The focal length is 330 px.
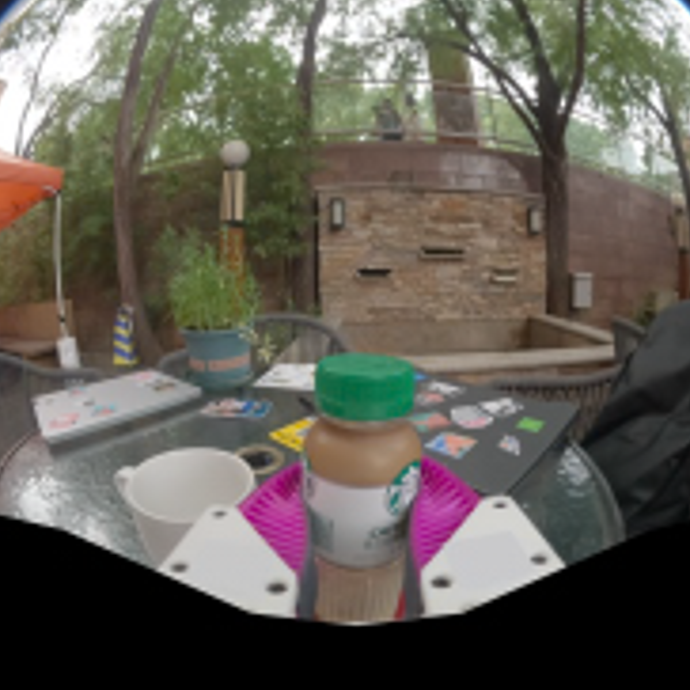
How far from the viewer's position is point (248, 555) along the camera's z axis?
8.6 cm

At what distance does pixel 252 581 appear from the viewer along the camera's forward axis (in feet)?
0.270

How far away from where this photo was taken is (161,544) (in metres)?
0.139

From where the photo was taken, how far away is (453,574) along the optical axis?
8.1 centimetres
